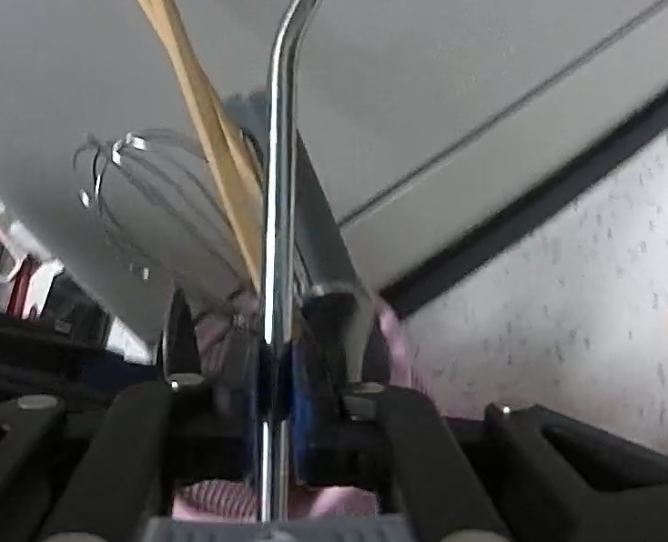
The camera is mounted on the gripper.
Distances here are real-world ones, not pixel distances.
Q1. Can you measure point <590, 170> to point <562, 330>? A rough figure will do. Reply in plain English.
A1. I get 86mm.

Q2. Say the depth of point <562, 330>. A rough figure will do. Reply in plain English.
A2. It's about 263mm away.

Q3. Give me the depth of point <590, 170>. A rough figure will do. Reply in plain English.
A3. About 302mm.

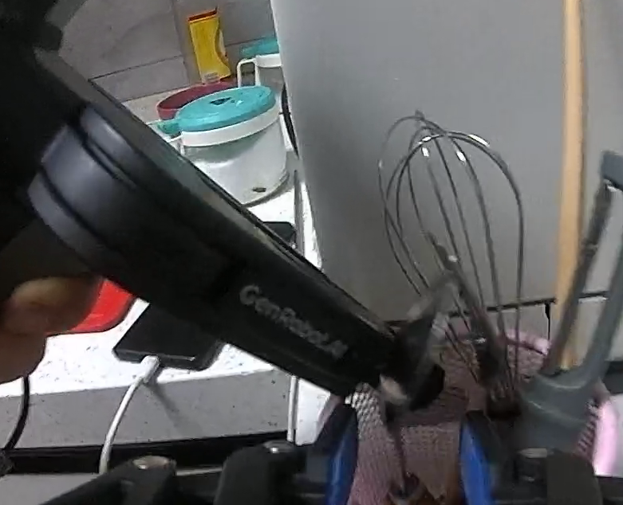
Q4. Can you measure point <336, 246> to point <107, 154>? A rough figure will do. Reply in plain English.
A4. I get 145mm.

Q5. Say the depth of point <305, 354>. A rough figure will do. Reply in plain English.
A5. It's about 122mm away.

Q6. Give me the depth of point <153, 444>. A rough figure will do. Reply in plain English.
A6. About 367mm.

